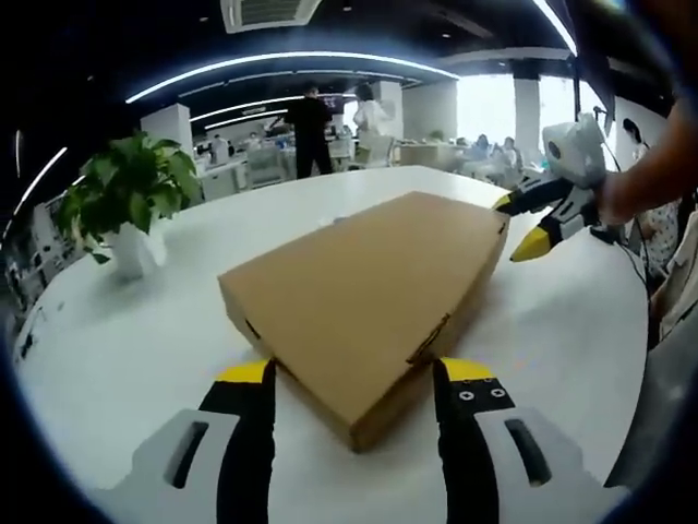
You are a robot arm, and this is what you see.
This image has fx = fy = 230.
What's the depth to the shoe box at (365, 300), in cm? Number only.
13
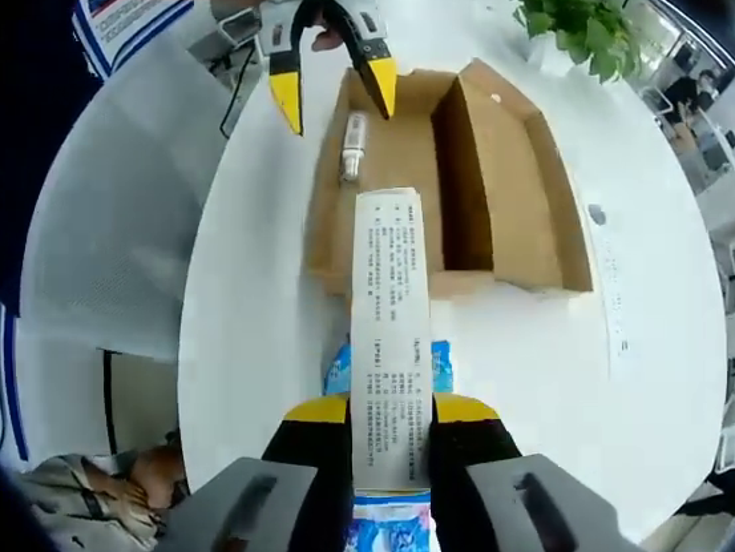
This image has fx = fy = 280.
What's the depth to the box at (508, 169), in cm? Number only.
28
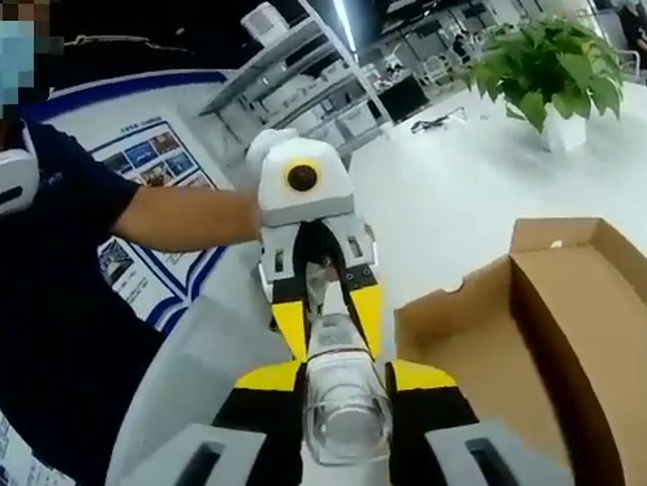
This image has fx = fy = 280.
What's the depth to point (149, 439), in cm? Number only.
25
